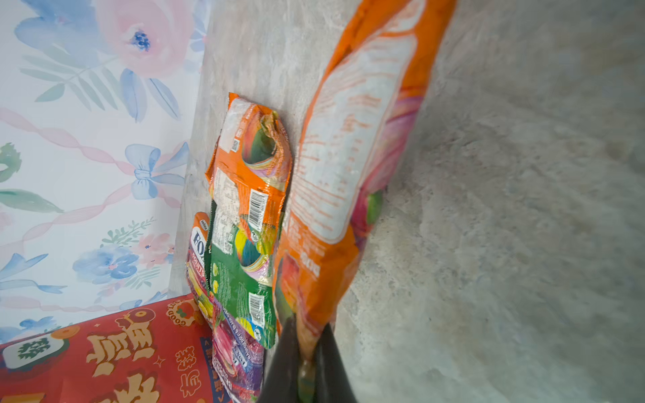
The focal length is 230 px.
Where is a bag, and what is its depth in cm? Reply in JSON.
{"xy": [249, 170], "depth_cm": 21.2}
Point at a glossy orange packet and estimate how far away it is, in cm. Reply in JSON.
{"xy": [363, 108], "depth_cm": 6.4}
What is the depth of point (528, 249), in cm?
10.2
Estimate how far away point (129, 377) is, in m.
0.302
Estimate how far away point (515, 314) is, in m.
0.106
